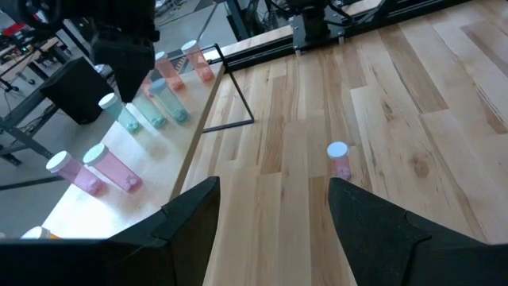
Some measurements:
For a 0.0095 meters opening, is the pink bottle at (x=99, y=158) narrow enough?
No
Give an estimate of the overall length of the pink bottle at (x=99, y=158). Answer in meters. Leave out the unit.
0.066
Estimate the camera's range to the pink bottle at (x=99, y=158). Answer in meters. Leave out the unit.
0.276
